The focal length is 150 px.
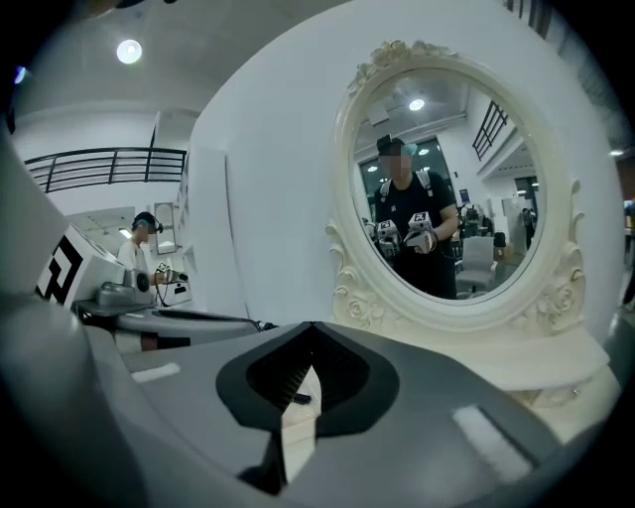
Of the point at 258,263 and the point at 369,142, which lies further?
the point at 258,263

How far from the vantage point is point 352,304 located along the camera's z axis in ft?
1.224

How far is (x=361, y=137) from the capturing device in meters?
0.323

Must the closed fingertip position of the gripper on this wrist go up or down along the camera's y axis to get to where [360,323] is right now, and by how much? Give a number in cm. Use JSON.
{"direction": "down", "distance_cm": 14.8}

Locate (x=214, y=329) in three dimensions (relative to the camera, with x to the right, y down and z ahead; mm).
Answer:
(-68, 53, 83)

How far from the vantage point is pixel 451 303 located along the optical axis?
259 millimetres

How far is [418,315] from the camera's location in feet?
0.906

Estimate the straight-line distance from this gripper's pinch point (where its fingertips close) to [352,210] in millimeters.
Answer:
313

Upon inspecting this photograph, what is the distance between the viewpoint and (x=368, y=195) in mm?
357

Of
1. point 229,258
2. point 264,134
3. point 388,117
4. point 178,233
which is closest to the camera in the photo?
point 388,117

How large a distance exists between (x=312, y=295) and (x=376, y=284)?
0.271 metres

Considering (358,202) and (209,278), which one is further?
(209,278)

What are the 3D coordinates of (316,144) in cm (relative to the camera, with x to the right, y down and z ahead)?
(0.0, -34.4, 42.7)

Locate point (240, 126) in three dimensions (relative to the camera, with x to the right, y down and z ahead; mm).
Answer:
(-475, -784, 728)

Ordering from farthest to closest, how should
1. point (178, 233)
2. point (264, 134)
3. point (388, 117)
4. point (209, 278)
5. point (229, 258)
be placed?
point (178, 233) → point (229, 258) → point (209, 278) → point (264, 134) → point (388, 117)

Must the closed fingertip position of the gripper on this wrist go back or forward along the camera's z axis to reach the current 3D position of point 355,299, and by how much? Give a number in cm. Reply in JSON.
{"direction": "forward", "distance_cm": 26.8}

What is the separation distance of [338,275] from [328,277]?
8.6cm

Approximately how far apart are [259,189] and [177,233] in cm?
137.4

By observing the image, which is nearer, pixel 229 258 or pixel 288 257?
pixel 288 257

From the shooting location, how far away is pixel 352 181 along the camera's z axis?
366mm

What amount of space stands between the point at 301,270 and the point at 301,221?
0.587 ft

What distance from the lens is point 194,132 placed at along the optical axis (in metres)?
1.530

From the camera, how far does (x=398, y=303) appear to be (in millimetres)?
302

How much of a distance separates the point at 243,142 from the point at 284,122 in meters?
0.381

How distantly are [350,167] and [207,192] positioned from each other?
884 mm

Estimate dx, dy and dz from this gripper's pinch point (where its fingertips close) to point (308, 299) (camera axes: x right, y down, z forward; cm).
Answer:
(-2.3, 12.9, 44.4)

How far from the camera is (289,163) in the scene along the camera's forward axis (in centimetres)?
52.0
